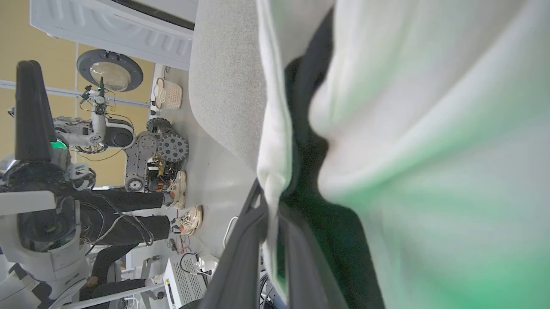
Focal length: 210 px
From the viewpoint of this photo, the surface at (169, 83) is 1.36 metres away.
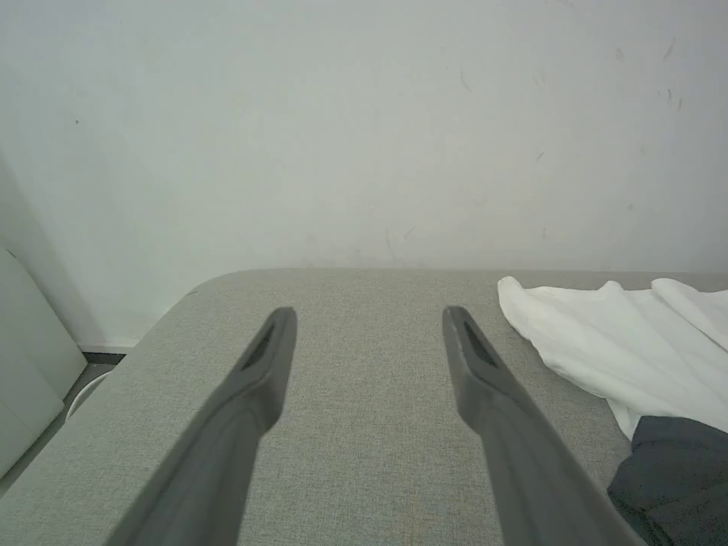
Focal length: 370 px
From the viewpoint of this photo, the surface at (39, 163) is 0.68 metres away.
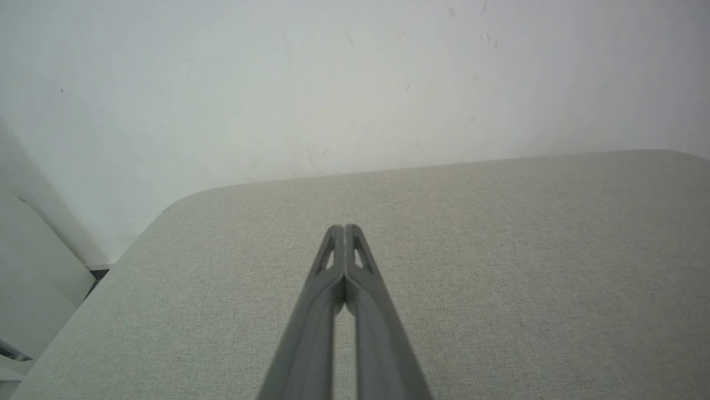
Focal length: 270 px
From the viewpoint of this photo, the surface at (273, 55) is 0.54 metres away.
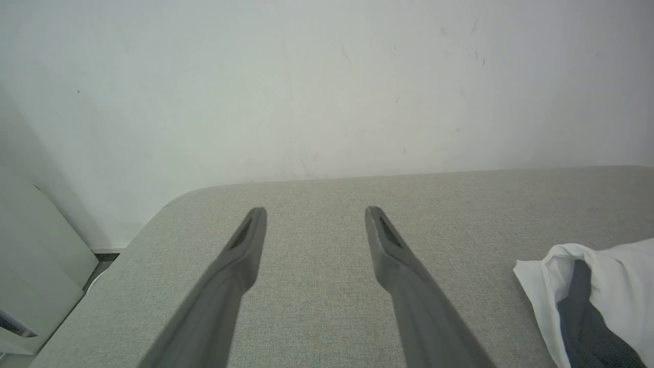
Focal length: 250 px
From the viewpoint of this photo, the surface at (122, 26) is 0.49 metres away.
